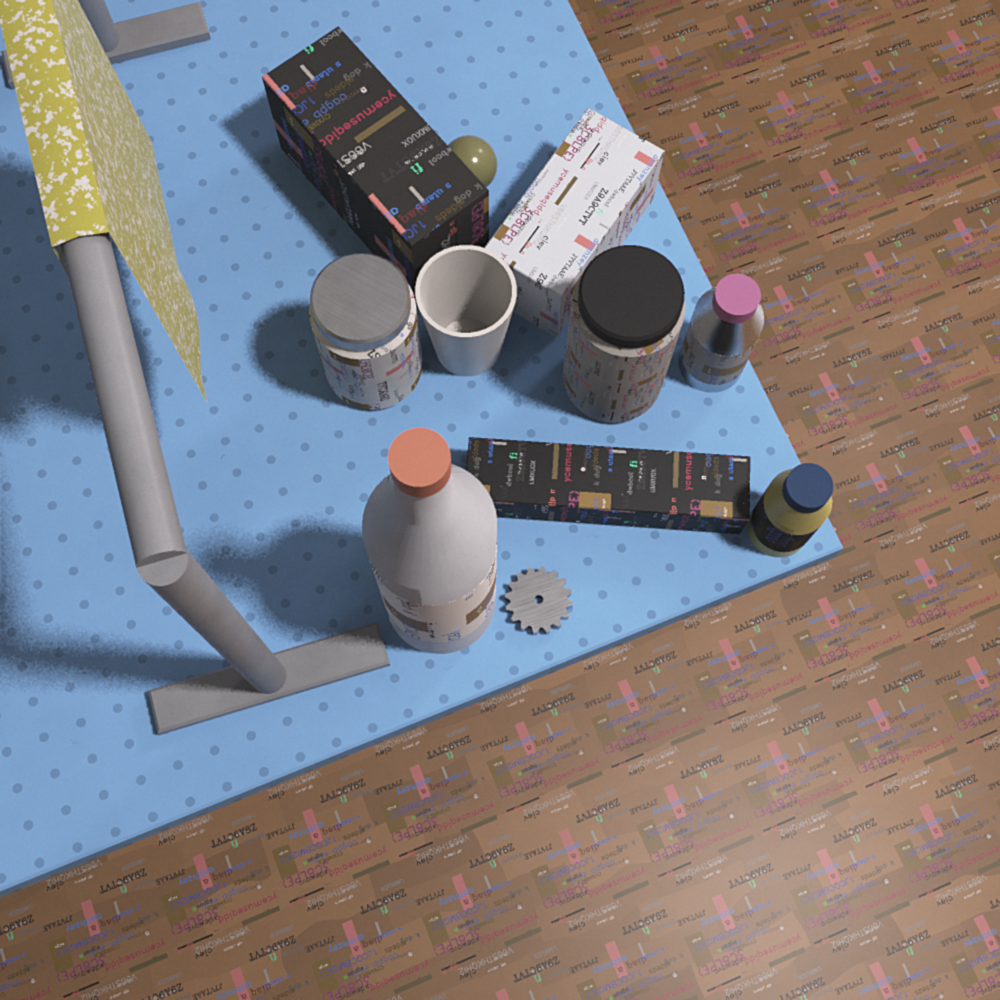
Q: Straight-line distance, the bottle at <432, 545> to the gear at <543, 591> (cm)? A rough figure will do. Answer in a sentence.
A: That's roughly 22 cm.
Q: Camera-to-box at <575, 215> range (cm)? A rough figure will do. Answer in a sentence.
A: It's about 93 cm away.
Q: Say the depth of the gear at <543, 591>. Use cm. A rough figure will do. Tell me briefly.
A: Roughly 91 cm from the viewpoint.
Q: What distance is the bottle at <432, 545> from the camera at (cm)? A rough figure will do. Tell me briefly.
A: Looks like 70 cm.
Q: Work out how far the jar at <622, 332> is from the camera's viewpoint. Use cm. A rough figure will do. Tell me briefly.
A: Around 82 cm.
